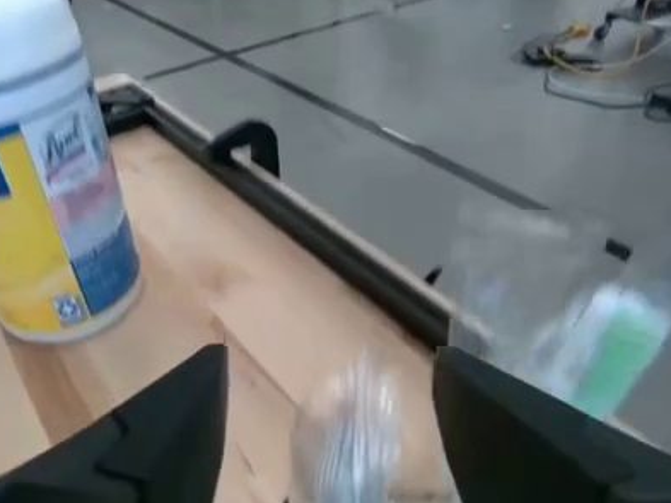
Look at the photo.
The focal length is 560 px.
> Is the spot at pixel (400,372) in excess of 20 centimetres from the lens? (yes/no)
yes
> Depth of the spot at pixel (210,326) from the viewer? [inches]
15.1 inches
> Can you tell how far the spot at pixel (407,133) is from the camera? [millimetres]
2491 millimetres
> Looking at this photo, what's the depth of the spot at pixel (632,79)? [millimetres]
2940 millimetres
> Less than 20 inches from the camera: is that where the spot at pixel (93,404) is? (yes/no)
yes
